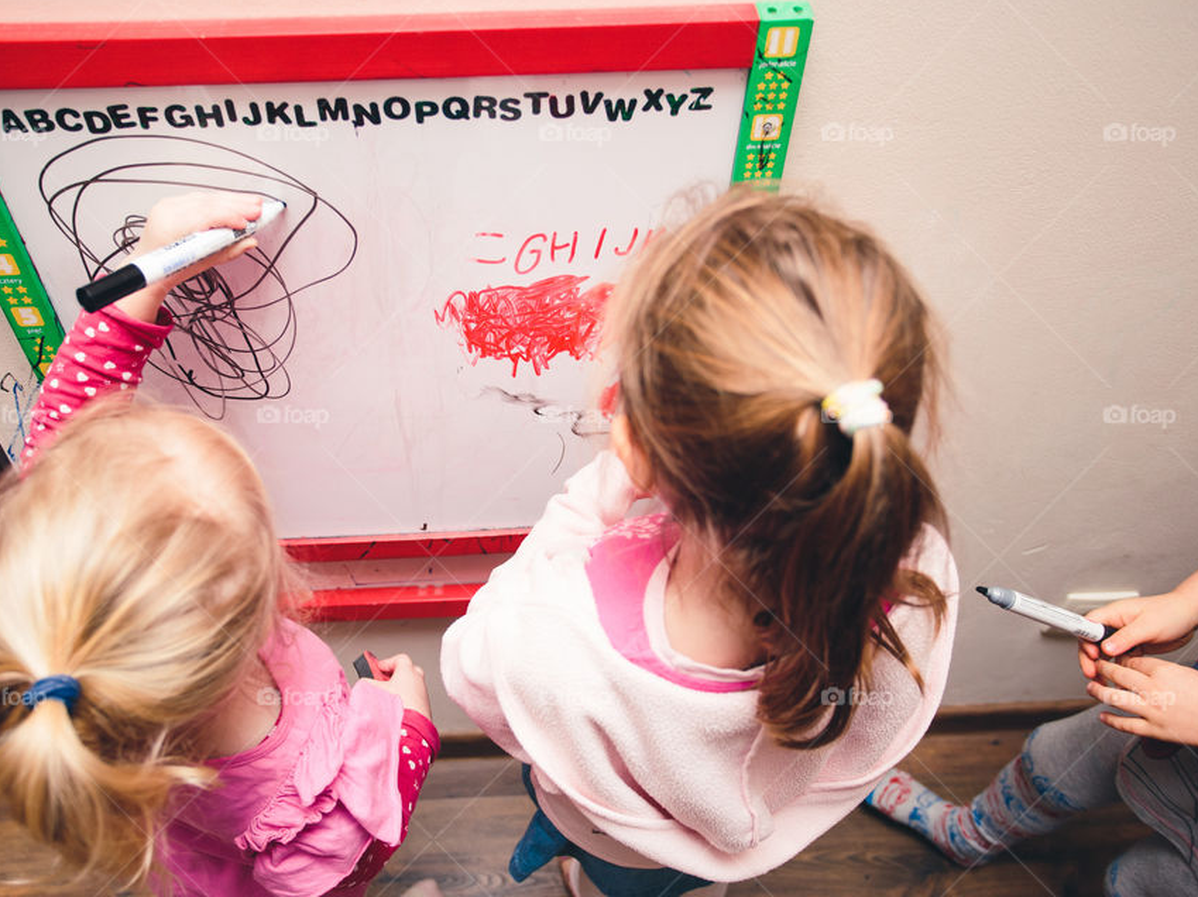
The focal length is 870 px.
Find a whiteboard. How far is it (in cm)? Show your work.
Position in the image: (377, 267)
Edge pixels: (21, 233), (608, 284)
Apparent span = √((608 − 21)² + (284 − 233)²) = 589 px
Real span ≈ 43.4 cm
Distance = focal length × real span ÷ apparent span = 870 × 43.4 ÷ 589 = 64.1 cm
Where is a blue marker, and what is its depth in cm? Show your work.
Position in the image: (1047, 614)
Edge pixels: (975, 588), (1111, 635)
Apparent span = √((1111 − 975)² + (635 − 588)²) = 144 px
Real span ≈ 10.2 cm
Distance = focal length × real span ÷ apparent span = 870 × 10.2 ÷ 144 = 61.6 cm
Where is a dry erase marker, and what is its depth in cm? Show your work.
Position in the image: (170, 260)
Edge pixels: (78, 302), (282, 208)
Apparent span = √((282 − 78)² + (302 − 208)²) = 225 px
Real span ≈ 14.0 cm
Distance = focal length × real span ÷ apparent span = 870 × 14.0 ÷ 225 = 54.1 cm
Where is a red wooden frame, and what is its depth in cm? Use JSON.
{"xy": [349, 59], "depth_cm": 55.0}
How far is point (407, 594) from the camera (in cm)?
88.2
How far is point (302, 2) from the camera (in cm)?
55.0
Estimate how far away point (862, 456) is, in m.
0.409
